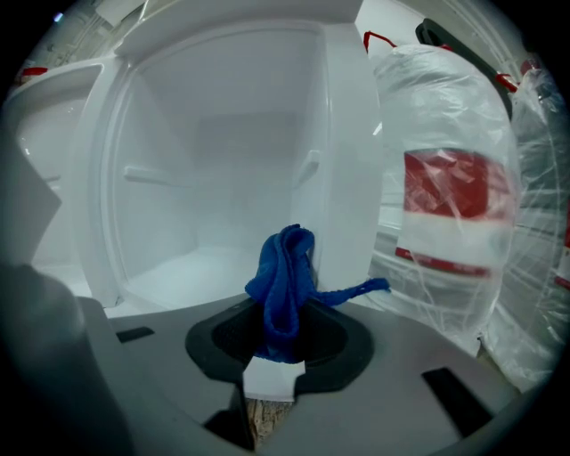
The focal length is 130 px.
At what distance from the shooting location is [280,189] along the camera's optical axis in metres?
0.236

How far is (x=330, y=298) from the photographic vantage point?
0.277 ft

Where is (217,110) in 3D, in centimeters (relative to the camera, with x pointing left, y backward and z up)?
(12.4, -19.0, 21.2)

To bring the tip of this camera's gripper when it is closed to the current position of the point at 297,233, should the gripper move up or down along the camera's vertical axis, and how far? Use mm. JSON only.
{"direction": "up", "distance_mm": 46}

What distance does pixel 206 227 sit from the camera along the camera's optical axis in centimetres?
24.6

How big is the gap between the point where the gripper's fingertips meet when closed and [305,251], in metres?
0.040

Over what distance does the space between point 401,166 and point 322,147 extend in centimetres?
8.3

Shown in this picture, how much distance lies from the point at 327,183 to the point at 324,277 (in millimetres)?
68

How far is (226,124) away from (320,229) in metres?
0.256

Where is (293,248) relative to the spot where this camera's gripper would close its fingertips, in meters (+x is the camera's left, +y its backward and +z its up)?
(-0.014, -0.006, 0.034)

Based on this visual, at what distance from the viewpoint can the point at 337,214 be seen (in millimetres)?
79

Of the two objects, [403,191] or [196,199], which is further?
[196,199]

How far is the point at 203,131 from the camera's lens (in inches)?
7.90

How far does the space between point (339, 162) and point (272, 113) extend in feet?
0.700

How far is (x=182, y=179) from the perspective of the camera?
7.77 inches

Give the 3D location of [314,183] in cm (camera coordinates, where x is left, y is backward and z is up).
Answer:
(-2.7, -11.7, 3.8)

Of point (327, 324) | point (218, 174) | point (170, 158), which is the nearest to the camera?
point (327, 324)

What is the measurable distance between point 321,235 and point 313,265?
0.117 ft

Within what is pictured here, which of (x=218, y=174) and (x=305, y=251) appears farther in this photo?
(x=218, y=174)

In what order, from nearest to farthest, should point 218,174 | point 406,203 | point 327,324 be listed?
point 327,324
point 406,203
point 218,174

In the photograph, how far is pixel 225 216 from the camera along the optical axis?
244mm

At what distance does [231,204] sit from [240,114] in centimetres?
16.9

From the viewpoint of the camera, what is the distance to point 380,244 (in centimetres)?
12.6

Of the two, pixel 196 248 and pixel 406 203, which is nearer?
pixel 406 203

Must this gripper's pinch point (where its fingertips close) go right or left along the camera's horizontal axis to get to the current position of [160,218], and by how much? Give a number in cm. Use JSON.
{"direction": "left", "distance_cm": 17.7}

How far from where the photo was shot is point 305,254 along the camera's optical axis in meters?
0.111

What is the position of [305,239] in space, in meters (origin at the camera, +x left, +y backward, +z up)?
(-0.017, -0.112, -0.012)
